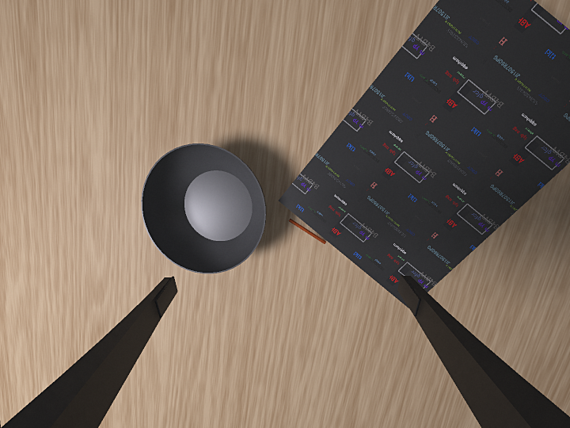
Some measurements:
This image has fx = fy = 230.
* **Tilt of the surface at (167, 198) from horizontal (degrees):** 52
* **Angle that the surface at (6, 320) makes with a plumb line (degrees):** 90
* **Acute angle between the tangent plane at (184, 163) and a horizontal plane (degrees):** 55
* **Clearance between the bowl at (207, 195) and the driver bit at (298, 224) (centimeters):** 2.6
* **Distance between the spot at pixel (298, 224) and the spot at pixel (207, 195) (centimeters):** 9.0
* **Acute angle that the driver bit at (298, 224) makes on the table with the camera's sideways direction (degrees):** 32
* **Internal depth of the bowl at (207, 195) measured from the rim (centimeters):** 3.1
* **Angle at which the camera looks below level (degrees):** 78
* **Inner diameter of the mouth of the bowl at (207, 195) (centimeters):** 10.4
